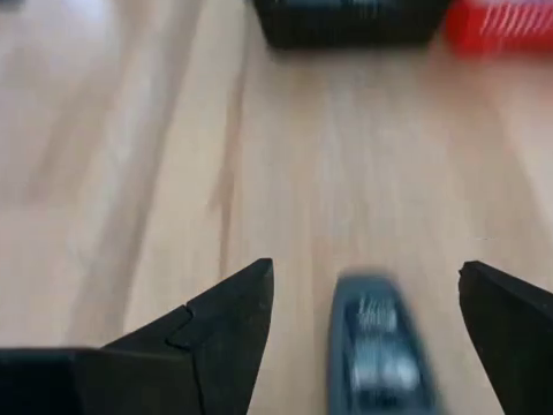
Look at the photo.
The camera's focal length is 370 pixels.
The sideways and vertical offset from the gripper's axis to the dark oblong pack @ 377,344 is 1 centimeter right and 5 centimeters down.
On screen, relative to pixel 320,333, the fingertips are higher.
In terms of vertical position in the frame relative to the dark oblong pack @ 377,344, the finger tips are further up.
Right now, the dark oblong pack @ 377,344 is 5 centimeters from the gripper tips.
